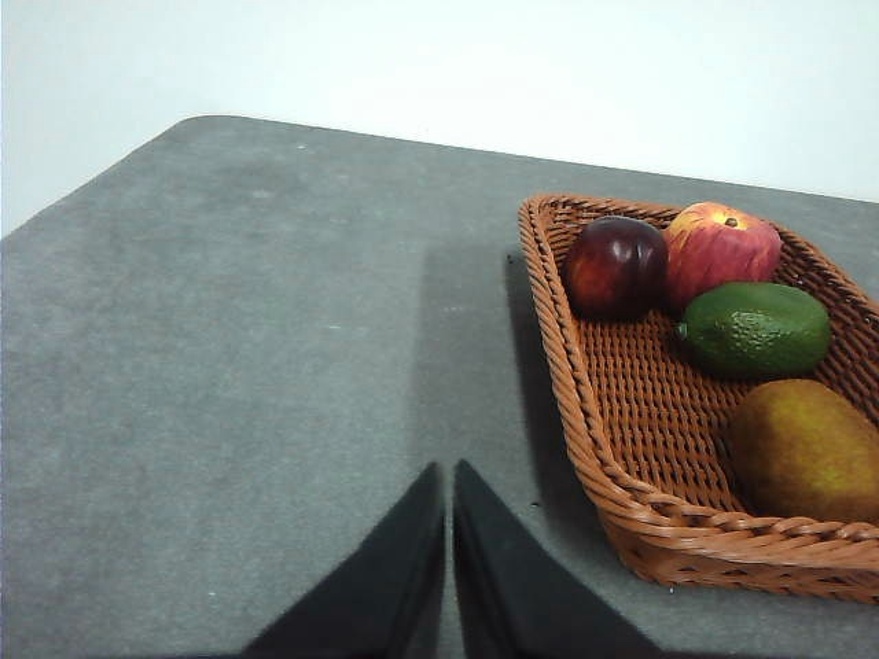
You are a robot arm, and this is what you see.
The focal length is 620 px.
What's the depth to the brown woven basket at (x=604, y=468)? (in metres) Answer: 0.210
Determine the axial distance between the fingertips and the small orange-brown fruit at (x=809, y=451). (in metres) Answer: 0.111
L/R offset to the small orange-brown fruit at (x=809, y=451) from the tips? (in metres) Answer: 0.141 right
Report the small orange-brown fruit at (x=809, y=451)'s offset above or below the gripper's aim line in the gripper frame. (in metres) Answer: 0.061 down
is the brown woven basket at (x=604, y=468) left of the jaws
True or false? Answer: False.
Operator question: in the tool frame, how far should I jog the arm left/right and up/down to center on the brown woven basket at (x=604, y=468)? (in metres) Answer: 0.051 right; 0.046 down
